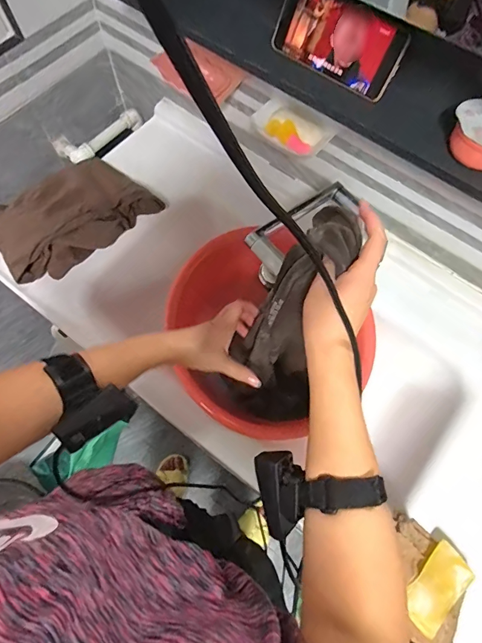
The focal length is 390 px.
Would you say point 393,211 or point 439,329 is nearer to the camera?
point 393,211

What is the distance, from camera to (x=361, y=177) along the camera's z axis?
663 millimetres

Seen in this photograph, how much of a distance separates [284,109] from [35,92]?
1.829ft

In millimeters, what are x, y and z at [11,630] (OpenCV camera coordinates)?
(-129, 174, 228)

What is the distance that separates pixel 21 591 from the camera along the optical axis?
251mm

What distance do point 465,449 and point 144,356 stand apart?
1.710ft

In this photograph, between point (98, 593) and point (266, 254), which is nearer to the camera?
point (98, 593)

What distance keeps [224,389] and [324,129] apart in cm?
45.8

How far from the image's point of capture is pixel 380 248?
1.147ft

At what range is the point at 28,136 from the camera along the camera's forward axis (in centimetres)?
89.3

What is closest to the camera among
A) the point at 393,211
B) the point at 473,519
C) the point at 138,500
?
the point at 138,500

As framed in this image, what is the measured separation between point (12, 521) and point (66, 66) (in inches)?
36.43

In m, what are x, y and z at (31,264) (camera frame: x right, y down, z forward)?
(-0.360, -0.097, 0.691)

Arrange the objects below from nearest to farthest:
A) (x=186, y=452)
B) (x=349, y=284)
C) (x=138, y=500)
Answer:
(x=349, y=284)
(x=138, y=500)
(x=186, y=452)

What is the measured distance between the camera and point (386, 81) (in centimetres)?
47.7

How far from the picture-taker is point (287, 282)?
0.426 meters

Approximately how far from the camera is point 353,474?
317 mm

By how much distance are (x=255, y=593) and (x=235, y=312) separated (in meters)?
0.301

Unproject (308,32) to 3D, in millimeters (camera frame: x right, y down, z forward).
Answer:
(87, -370, 500)

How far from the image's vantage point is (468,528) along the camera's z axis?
0.581 metres

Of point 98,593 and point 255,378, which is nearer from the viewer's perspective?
point 98,593

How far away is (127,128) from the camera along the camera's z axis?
983 mm

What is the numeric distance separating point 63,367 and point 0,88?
2.271 ft
